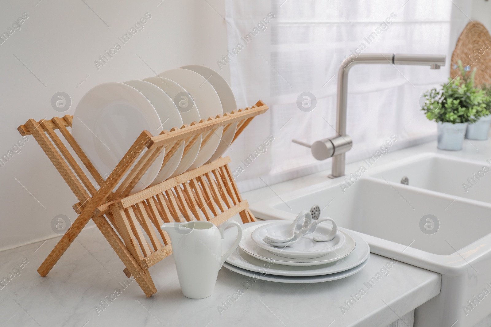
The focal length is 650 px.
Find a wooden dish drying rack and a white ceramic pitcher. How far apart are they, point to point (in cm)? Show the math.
Wooden dish drying rack: at (147, 202), depth ~ 118.5 cm
White ceramic pitcher: at (199, 254), depth ~ 108.1 cm
Offset in the image plane ~ 12.9 cm
Depth offset = 118.5 - 108.1 = 10.4 cm
Straight-line distance = sqrt(offset in the image plane**2 + depth offset**2) = sqrt(12.9**2 + 10.4**2) = 16.6 cm
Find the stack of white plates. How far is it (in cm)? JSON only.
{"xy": [152, 115], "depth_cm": 111.6}
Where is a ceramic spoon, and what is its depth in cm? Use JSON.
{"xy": [289, 230], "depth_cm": 126.1}
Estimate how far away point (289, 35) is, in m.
1.717
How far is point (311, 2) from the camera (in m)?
1.755
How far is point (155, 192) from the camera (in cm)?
119.0
